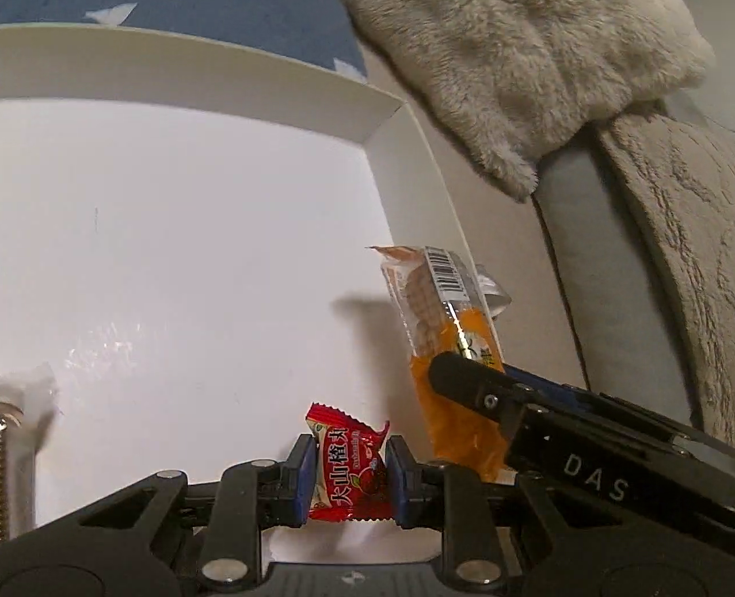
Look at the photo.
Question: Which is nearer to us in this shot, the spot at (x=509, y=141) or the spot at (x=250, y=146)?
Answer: the spot at (x=250, y=146)

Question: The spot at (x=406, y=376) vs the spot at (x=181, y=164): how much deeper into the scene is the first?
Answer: approximately 3.6 centimetres

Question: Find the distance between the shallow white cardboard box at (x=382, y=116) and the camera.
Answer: approximately 30.2 centimetres

